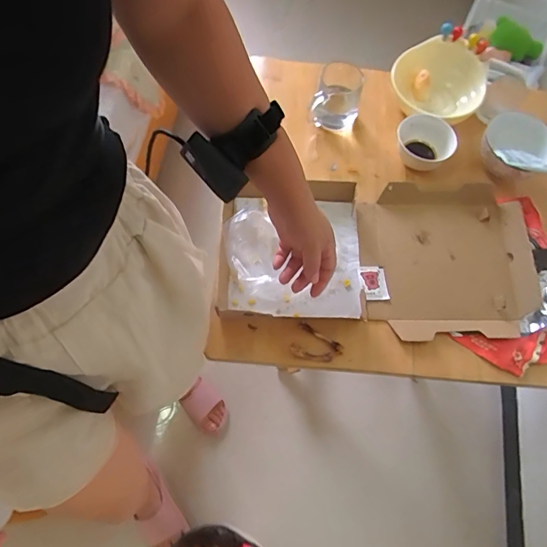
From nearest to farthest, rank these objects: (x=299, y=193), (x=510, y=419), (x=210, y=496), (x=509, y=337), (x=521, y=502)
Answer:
(x=299, y=193)
(x=509, y=337)
(x=521, y=502)
(x=510, y=419)
(x=210, y=496)

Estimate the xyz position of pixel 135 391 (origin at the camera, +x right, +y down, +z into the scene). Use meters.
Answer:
(-0.174, 0.150, 0.534)

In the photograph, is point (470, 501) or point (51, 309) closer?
point (51, 309)

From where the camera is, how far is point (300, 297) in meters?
0.708

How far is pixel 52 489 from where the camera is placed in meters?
0.506

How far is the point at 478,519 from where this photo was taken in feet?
3.411

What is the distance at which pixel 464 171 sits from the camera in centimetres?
89.2

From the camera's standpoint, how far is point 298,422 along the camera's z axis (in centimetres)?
118.6

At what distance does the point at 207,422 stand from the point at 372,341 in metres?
0.647

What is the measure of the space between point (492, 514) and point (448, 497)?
115 mm

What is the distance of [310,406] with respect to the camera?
3.932 ft

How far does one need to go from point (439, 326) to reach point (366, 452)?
61.4 cm

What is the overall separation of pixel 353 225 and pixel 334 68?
30.8 centimetres

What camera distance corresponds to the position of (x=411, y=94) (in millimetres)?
891

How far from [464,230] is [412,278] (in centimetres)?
14.3

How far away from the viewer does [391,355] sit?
674mm

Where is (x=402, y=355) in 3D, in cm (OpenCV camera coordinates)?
(21.3, 13.6, 67.4)

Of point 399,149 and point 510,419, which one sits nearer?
point 399,149

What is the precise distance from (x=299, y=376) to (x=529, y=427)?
63.7 centimetres

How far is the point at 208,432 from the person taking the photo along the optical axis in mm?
1136

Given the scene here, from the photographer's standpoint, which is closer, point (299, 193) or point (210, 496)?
point (299, 193)

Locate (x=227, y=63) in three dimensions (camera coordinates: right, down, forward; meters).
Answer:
(-0.040, -0.187, 0.398)

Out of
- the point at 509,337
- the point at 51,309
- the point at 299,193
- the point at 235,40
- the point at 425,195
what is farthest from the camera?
the point at 425,195
